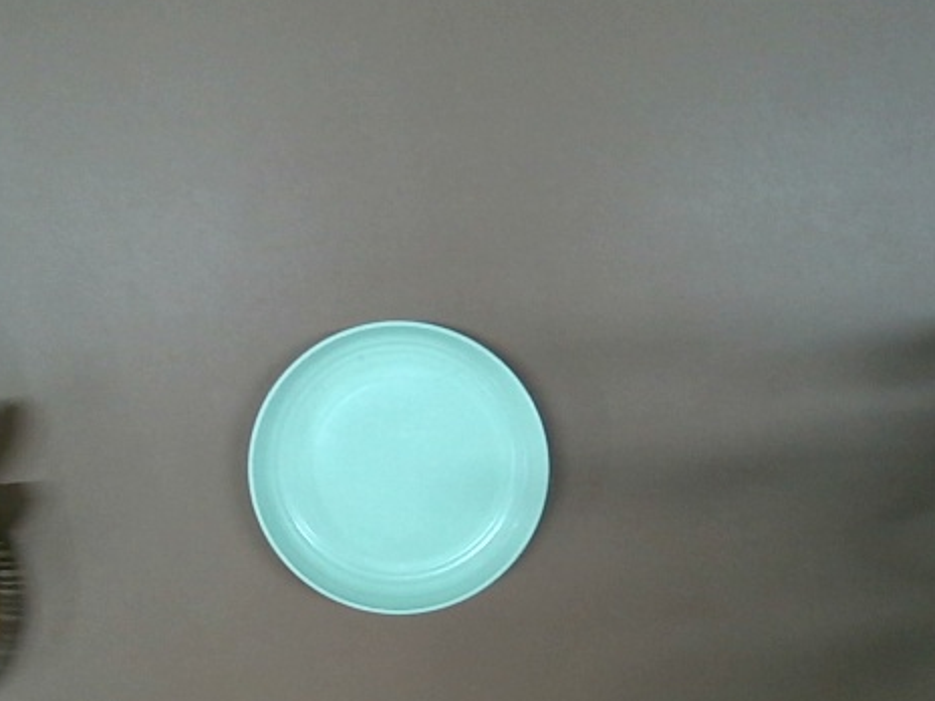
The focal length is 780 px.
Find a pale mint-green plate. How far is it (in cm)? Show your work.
Location: (399, 452)
Endpoints: (248, 468), (549, 468)
Apparent size = 549 - 248 = 301 px
Real size ≈ 19.9 cm
Depth = focal length · real size / apparent size = 780 · 19.9 / 301 = 51.6 cm
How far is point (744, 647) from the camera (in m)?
0.57
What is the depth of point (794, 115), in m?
0.49
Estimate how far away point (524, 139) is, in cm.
49.7
